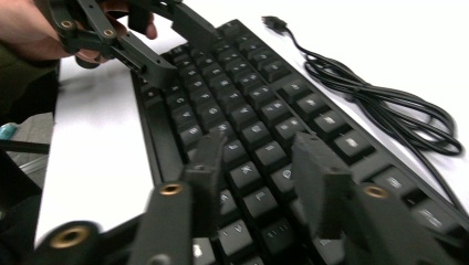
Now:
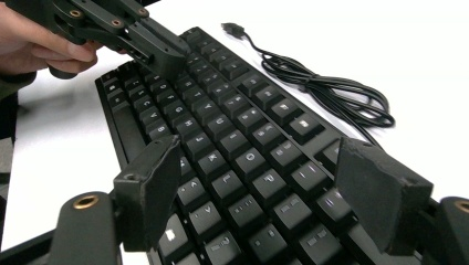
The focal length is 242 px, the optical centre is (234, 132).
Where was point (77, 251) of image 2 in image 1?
on the gripper
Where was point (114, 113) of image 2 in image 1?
[147, 107]
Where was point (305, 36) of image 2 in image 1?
[355, 37]
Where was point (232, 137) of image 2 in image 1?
[269, 149]
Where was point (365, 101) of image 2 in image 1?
[425, 119]
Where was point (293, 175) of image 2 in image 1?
hidden
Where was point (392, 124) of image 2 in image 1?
[459, 152]
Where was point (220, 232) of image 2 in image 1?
[250, 256]
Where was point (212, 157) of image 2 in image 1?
[246, 169]
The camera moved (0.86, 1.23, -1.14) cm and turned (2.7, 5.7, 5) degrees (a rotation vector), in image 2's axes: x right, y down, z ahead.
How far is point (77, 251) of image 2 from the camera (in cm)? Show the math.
Match in image 1: it moves with the camera, so can't triangulate
Depth ~ 4.5 cm
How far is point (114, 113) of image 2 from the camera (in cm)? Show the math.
Match in image 1: (147, 107)
Lens distortion: small
With the camera's turn undone = (147, 107) rotated by (-2.7, -5.7, -5) degrees = (118, 127)
Disparity in y = 127 - 113 = 14 px
Pixels from centre = 127 - 132 = -5 px
Depth = (focal length * move down - pixels from centre * move ahead) / disparity = (242 * 1.23 - (-5) * (-1.14)) / 14 = (297.66 - 5.7) / 14 = 291.96 / 14 = 20.9 cm
